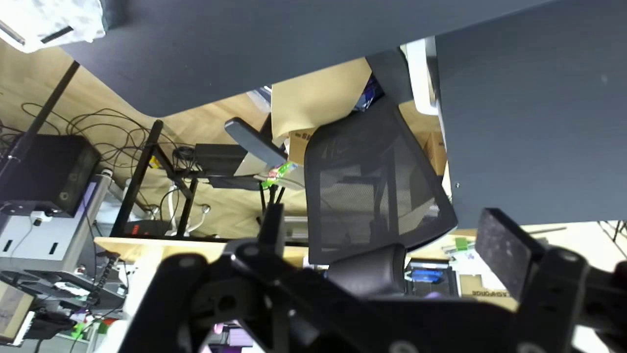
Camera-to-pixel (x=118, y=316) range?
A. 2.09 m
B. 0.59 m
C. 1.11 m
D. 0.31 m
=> A
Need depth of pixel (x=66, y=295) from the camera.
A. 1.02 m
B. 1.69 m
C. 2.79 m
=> C
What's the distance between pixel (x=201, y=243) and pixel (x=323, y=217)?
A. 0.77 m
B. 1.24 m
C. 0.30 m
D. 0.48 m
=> A
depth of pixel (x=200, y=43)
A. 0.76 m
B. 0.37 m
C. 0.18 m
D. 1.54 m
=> A
